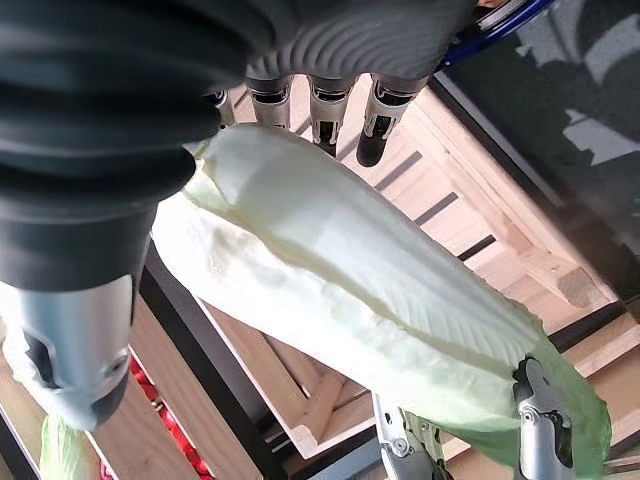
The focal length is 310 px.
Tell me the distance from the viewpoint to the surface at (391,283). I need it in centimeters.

10.0 centimeters

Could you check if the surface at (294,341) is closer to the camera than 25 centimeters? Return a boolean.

True

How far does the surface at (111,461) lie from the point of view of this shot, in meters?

0.334 meters

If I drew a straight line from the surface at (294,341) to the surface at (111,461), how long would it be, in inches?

14.1 inches

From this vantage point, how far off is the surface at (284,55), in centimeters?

7.5 centimeters

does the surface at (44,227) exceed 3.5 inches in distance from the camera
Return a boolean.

False

